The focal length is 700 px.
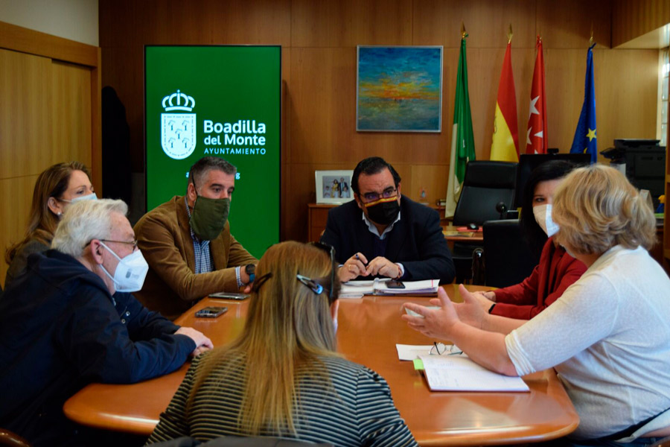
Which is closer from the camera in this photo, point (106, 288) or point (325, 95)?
point (106, 288)

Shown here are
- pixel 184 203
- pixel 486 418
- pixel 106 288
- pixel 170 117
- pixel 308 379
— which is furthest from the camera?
pixel 170 117

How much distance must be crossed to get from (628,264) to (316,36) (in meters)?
6.06

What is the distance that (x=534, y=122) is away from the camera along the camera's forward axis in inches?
283

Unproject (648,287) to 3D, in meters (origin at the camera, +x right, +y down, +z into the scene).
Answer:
(0.85, 0.17, 1.89)

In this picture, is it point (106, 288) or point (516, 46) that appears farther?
point (516, 46)

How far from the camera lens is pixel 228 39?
753 centimetres

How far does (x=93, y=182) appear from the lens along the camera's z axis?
23.4 feet

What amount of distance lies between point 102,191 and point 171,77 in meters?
1.43

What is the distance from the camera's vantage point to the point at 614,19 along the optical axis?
23.9 ft

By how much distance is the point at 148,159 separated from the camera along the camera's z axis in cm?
689

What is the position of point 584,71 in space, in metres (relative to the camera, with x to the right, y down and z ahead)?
(2.64, -1.61, 7.43)

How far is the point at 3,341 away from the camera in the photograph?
6.46ft

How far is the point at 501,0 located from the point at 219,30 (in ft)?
9.91

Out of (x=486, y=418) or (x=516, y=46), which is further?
(x=516, y=46)

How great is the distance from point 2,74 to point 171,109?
5.58 ft

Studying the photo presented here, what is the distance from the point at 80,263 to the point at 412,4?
237 inches

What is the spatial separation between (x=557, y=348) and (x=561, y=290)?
635mm

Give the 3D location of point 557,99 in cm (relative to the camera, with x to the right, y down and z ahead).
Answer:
(237, -132, 747)

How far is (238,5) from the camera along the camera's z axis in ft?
24.6

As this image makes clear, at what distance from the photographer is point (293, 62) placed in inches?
297

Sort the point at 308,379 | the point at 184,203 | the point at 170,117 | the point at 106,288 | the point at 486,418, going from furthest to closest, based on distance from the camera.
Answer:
the point at 170,117 → the point at 184,203 → the point at 106,288 → the point at 486,418 → the point at 308,379

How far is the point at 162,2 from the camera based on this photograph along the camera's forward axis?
7469 millimetres
